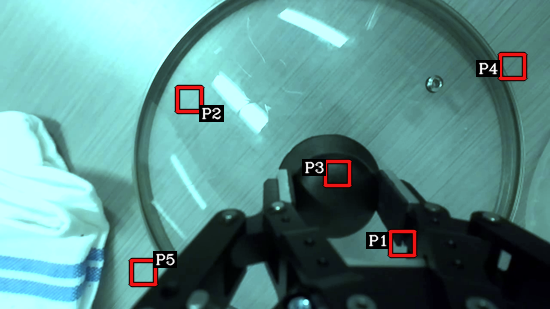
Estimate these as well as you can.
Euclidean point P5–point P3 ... 17.1 cm.
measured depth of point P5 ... 23.4 cm.
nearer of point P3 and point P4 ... Point P3.
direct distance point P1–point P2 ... 15.2 cm.
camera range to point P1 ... 13.8 cm.
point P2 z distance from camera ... 20.7 cm.
